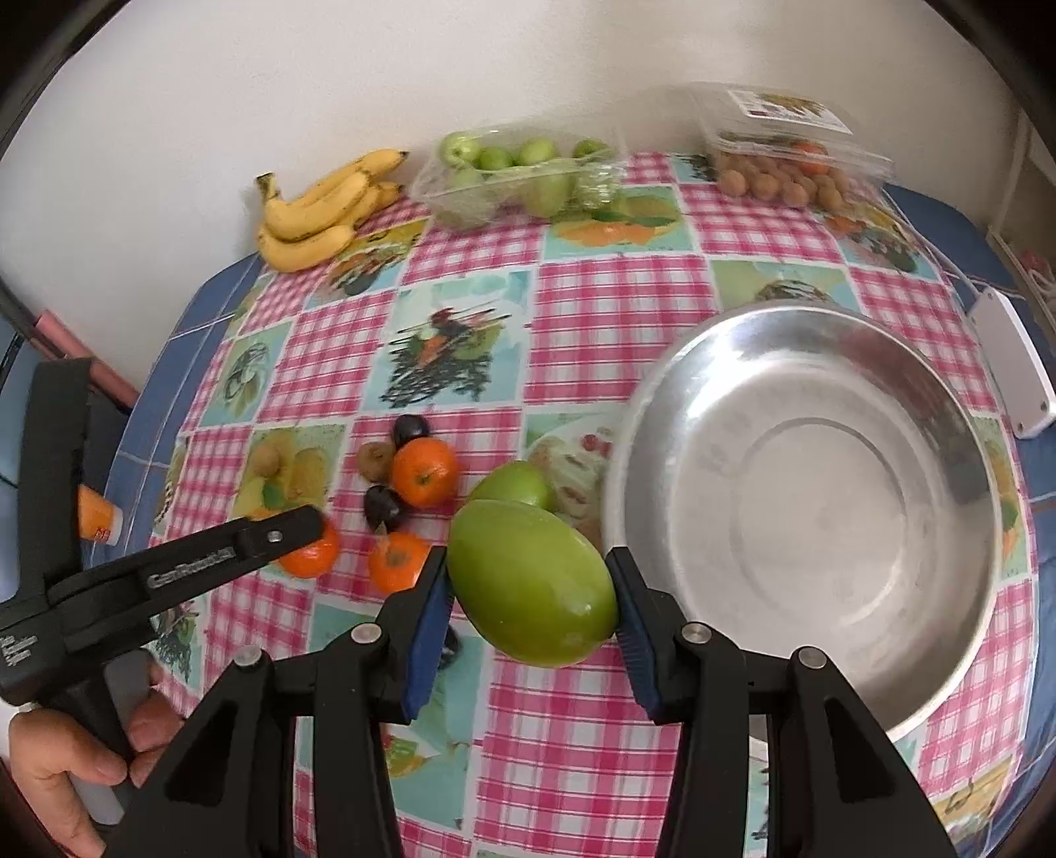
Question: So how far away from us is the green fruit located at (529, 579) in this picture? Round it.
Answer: About 9 centimetres.

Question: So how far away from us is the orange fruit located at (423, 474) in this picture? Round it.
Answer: About 20 centimetres.

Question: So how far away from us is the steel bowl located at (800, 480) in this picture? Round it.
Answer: About 18 centimetres.

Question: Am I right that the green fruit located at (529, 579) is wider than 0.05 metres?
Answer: No.

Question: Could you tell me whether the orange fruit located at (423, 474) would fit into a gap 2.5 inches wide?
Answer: Yes.

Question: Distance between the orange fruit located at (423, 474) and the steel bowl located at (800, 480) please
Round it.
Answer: About 20 centimetres.

